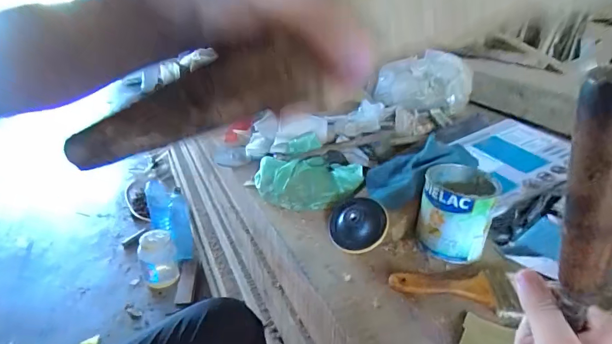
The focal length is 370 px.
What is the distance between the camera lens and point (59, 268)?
56.98 inches

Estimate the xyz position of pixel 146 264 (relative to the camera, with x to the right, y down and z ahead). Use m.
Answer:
(-0.571, 0.330, 1.317)

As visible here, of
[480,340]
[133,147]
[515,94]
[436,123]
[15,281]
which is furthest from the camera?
[15,281]

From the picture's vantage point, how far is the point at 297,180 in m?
0.681

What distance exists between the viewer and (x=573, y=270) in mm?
206

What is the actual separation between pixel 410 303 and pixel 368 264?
82 millimetres

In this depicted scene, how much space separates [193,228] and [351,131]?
84.7cm

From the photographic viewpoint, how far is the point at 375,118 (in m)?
0.877

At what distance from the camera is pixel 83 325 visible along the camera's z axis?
1216mm

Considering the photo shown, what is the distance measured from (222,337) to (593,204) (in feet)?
1.504

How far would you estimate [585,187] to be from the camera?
186 mm

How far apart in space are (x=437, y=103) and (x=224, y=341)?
75.1 cm

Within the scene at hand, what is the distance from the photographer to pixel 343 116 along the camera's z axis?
34.47 inches

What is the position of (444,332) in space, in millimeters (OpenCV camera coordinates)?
(157, 182, 417)

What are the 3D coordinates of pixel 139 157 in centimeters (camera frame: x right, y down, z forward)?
(-102.1, -8.6, 226.2)

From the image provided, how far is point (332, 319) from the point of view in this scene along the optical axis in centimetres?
44.3

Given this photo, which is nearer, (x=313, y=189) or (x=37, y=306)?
(x=313, y=189)

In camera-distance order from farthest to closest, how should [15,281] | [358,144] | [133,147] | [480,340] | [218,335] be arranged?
[15,281], [358,144], [218,335], [480,340], [133,147]

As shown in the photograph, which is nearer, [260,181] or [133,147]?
[133,147]

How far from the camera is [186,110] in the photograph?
0.219m

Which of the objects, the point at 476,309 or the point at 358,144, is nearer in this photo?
the point at 476,309

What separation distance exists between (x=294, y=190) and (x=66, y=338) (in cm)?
102.8

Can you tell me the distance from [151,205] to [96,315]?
0.465 meters
